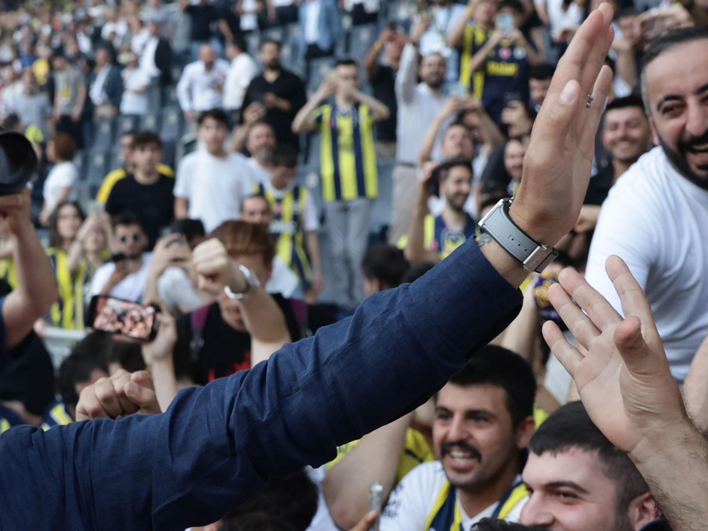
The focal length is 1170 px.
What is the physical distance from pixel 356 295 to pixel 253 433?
21.7ft

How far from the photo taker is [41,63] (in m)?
15.1

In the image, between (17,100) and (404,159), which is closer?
(404,159)

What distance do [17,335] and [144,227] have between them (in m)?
3.21

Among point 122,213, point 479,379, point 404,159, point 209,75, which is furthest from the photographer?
point 209,75

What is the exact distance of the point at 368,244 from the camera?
8.24 metres

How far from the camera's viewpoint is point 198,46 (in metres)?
13.5

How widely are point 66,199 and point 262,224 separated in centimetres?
515

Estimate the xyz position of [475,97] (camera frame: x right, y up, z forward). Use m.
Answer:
(0.78, 1.08, 7.76)

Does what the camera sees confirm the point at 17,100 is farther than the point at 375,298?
Yes

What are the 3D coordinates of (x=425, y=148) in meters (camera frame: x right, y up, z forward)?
(0.39, 0.65, 6.71)

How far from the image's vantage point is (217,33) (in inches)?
538

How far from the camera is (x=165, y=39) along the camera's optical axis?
13873 millimetres

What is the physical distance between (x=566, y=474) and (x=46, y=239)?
10076mm

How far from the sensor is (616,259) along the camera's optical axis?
5.48 feet

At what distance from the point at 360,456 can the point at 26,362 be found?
2164 millimetres

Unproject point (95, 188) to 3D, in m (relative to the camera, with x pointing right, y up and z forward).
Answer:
(-3.01, 0.90, 13.42)

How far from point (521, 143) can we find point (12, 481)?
5029mm

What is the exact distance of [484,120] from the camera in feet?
23.7

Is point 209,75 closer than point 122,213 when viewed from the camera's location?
No

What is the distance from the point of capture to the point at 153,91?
14.0 m

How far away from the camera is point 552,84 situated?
5.04 ft

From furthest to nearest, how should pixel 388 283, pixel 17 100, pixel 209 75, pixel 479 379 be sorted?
pixel 17 100, pixel 209 75, pixel 388 283, pixel 479 379
